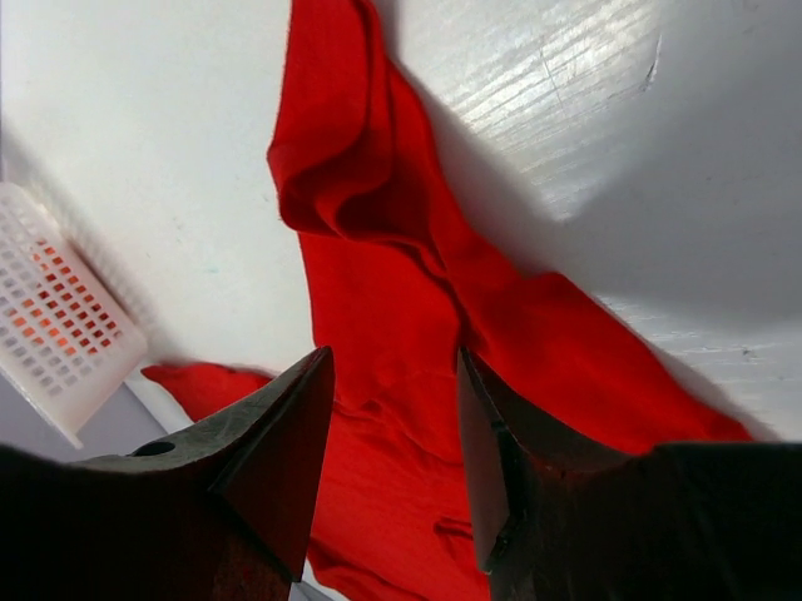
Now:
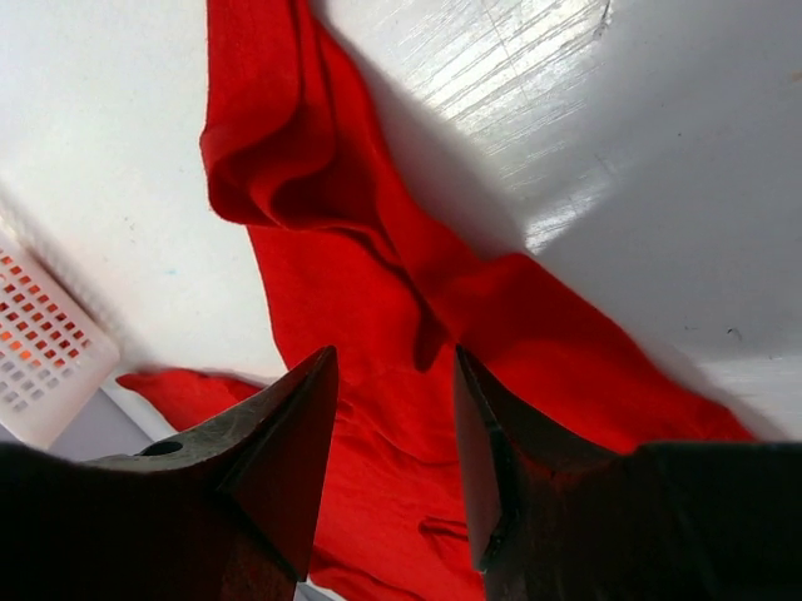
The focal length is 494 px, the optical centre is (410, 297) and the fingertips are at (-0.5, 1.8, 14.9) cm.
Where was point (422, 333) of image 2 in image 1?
[460, 340]
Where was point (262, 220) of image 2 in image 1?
[323, 231]
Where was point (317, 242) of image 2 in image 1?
[365, 251]
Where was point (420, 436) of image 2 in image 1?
[446, 437]
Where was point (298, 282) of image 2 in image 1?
[343, 287]
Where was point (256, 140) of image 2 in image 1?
[323, 159]
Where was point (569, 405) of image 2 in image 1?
[592, 413]
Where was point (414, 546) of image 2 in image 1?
[425, 546]
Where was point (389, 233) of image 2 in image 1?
[438, 248]
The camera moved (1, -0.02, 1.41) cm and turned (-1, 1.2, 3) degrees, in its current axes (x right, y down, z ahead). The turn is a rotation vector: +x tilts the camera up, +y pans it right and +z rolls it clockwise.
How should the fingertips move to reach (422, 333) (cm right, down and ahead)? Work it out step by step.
Match in image 1: (460, 340)
Lens distortion: small
Without the rotation = (460, 340) rotated by (1, -1.2, -3) degrees = (451, 329)
Shift in x = 451 - 422 = 29 px
Pixels from centre = 451 - 410 = 41 px
Depth = (focal length × move right - pixels from centre × move ahead) / shift = (494 × 1 - 41 × 1.41) / 29 = (494 - 57.81) / 29 = 436.19 / 29 = 15.0 cm
Right of the camera = (x - centre x) × depth / focal length = (422 - 410) × 15.0 / 494 = 0.4 cm
Down from the camera = (y - centre y) × depth / focal length = (333 - 297) × 15.0 / 494 = 1.1 cm
From the fingertips = (right, down, depth) - fingertips = (0.4, 1.1, 15.0) - (-0.5, 1.8, 14.9) = (0.9, -0.7, 0.1) cm
Between the fingers? maybe
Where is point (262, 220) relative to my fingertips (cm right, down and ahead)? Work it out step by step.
Match in image 1: (323, 231)
Lens distortion: small
Without the rotation = (323, 231) rotated by (1, -1.2, -3) degrees = (308, 227)
Shift in x = 308 - 262 = 46 px
Pixels from centre = 308 - 410 = -102 px
Depth = (focal length × move right - pixels from centre × move ahead) / shift = (494 × 1 - (-102) × 1.41) / 46 = (494 - (-143.82)) / 46 = 637.82 / 46 = 13.9 cm
Right of the camera = (x - centre x) × depth / focal length = (262 - 410) × 13.9 / 494 = -4.2 cm
Down from the camera = (y - centre y) × depth / focal length = (220 - 297) × 13.9 / 494 = -2.2 cm
From the fingertips = (right, down, depth) - fingertips = (-4.2, -2.2, 13.9) - (-0.5, 1.8, 14.9) = (-3.7, -4.0, -1.0) cm
Between the fingers? no
